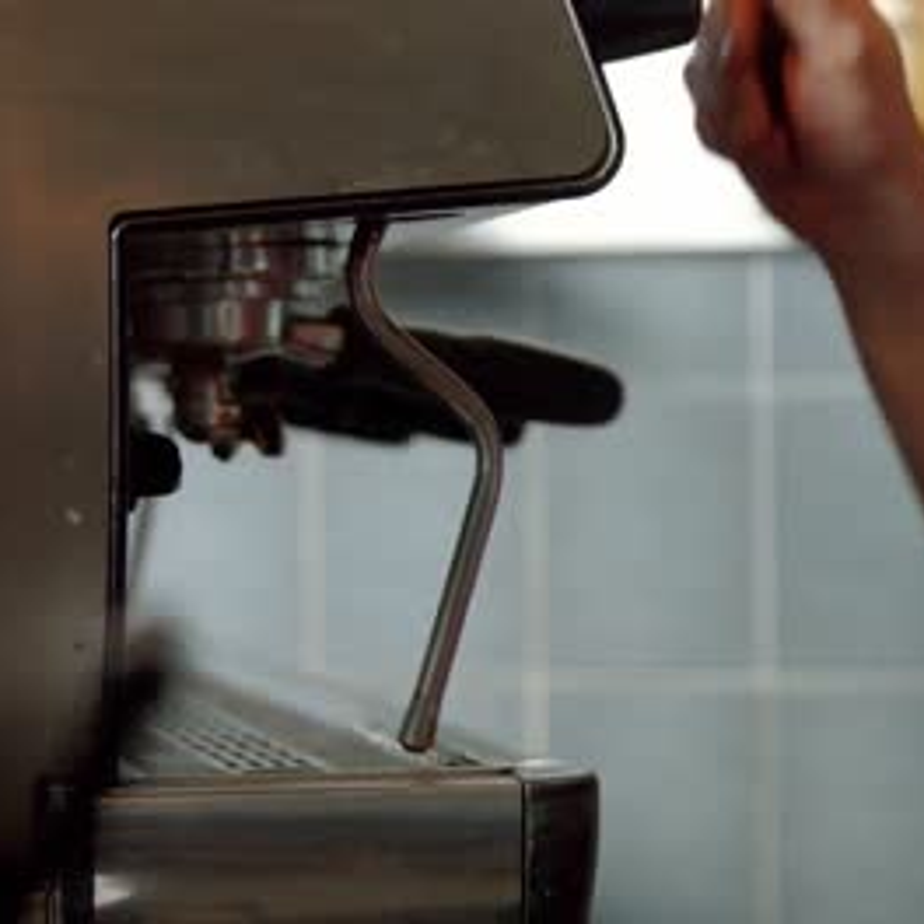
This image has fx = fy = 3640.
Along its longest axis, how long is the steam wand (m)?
0.22 m
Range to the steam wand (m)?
1.53 m
